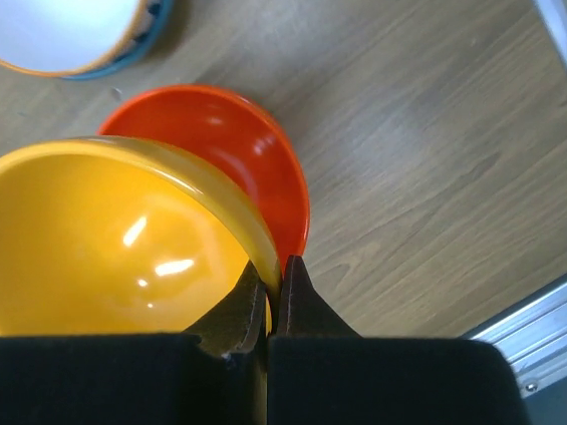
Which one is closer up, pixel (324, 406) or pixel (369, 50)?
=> Going with pixel (324, 406).
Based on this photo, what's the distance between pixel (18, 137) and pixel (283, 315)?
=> That's roughly 10.6 inches.
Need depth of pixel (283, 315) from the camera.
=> 3.5 inches.
